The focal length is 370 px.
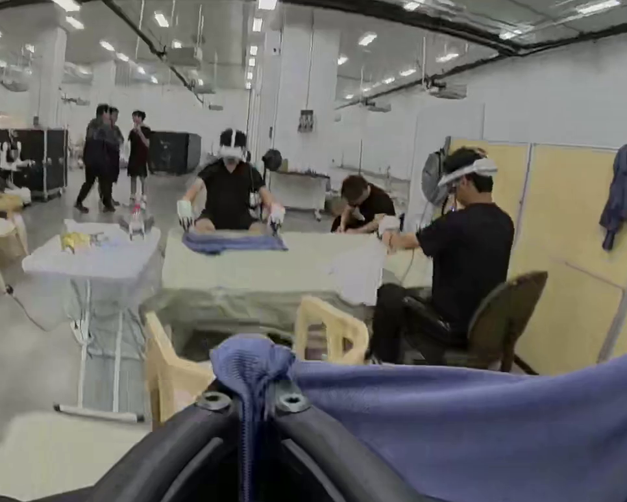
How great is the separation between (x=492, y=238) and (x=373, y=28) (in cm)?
746.7

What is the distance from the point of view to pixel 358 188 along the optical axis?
329.9 cm

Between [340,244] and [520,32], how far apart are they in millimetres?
7337

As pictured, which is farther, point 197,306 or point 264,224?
point 264,224

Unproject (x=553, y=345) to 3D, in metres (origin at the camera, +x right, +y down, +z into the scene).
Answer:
(1.400, 0.569, 1.847)

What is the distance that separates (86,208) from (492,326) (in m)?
5.54

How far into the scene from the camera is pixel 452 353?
148.4 centimetres

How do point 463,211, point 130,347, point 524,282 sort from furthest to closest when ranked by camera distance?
point 130,347, point 463,211, point 524,282

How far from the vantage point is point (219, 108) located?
7.09 metres

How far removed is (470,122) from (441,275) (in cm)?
213.7

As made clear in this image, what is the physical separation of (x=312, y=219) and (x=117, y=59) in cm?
524.6

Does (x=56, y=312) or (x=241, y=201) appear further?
(x=241, y=201)

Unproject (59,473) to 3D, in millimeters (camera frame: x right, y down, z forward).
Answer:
(-492, 476, 547)

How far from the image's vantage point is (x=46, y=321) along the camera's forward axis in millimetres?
1871

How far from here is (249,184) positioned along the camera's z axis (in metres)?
2.90

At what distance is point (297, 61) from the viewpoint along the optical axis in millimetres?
5718

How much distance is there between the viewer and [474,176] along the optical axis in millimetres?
1487

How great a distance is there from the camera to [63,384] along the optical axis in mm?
1407

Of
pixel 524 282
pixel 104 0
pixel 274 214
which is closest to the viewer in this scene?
pixel 524 282

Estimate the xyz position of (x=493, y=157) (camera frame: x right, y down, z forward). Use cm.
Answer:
(136.3, -66.0, 251.8)

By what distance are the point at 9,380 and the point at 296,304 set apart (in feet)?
4.83

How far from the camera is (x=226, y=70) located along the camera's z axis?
700.2 cm

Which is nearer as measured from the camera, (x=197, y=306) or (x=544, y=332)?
(x=197, y=306)
